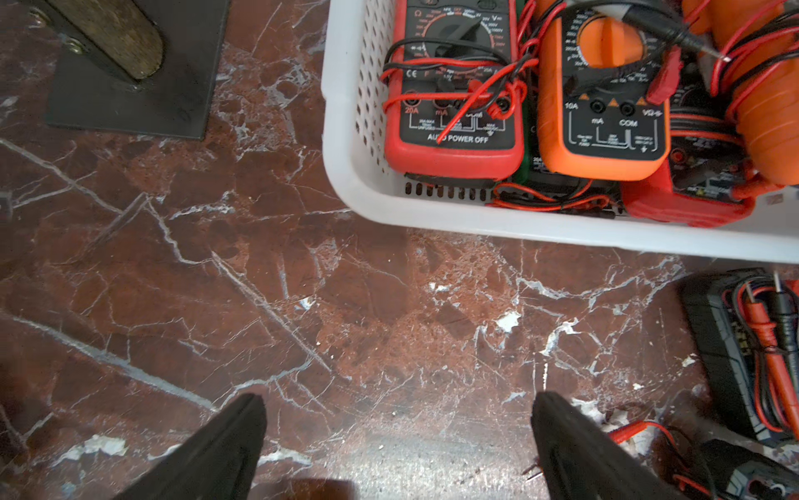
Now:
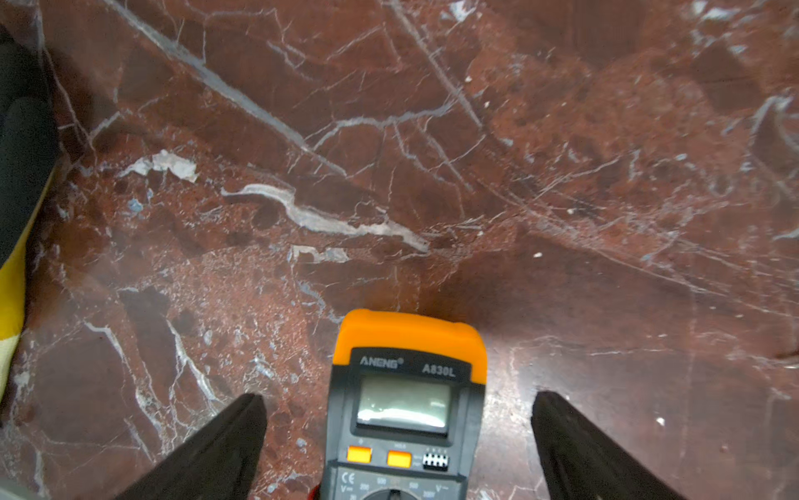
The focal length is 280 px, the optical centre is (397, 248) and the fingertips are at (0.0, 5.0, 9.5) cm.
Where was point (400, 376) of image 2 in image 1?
out of view
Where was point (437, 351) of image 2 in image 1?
out of view
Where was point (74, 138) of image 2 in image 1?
[7, 443]
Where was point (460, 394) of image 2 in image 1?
out of view
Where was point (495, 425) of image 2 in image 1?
out of view
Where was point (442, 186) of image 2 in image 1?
[313, 415]
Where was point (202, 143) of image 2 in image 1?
[130, 422]
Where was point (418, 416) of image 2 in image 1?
out of view
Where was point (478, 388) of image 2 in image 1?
out of view
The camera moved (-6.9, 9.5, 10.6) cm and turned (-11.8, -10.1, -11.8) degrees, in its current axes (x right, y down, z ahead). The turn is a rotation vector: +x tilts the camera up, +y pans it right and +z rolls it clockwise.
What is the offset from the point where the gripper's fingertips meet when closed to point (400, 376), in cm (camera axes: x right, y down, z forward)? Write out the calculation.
Match in image 1: out of view, so can't triangulate
Depth by eye ≈ 11.9 cm
Right of the camera ≈ 0.1 cm
Down from the camera ≈ 5.1 cm
Offset = (right, down, depth) − fingertips = (0.1, 5.1, 11.9) − (0.0, 5.0, 9.5) = (0.1, 0.1, 2.4) cm
If I closed now, would that point be between the fingertips? no
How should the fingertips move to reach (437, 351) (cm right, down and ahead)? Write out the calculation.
Match in image 1: out of view, so can't triangulate
Depth by eye ≈ 12.0 cm
Right of the camera ≈ 1.7 cm
Down from the camera ≈ 4.1 cm
Offset = (right, down, depth) − fingertips = (1.7, 4.1, 12.0) − (0.0, 5.0, 9.5) = (1.7, -0.9, 2.5) cm
If I closed now, would that point be between the fingertips? no
